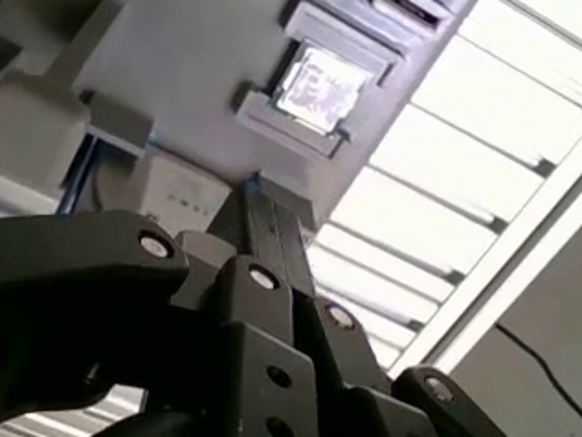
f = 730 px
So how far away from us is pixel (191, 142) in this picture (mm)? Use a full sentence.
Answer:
Pixel (191, 142) is at a depth of 368 mm.
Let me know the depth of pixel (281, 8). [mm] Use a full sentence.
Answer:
The range from the camera to pixel (281, 8) is 340 mm.
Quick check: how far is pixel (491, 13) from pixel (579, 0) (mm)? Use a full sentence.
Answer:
The distance separating pixel (491, 13) and pixel (579, 0) is roughly 41 mm.
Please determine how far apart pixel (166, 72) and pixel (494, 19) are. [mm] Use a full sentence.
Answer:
Pixel (166, 72) and pixel (494, 19) sit about 158 mm from each other.
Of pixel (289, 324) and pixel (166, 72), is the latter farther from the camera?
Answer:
Yep.
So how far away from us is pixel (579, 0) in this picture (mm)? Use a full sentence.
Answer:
From the lens, pixel (579, 0) is about 356 mm away.
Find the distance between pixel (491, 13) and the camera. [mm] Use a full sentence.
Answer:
In camera coordinates, pixel (491, 13) has a depth of 355 mm.
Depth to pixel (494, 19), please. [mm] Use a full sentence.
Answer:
The distance from the camera to pixel (494, 19) is 357 mm.
